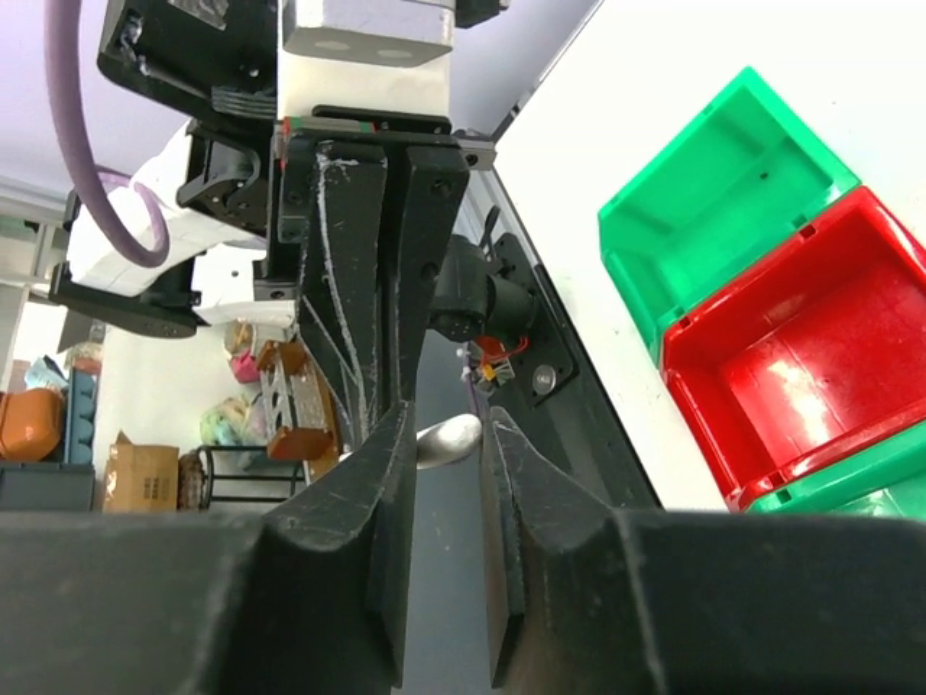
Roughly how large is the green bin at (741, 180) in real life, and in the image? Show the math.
True size ≈ 17.3 cm
Opposite edges: (618, 290), (804, 124)
Size in the image = sqrt((804 - 618)^2 + (290 - 124)^2) = 249 px
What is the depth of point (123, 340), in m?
2.606
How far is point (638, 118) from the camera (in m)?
0.538
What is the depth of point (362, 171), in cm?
18.2
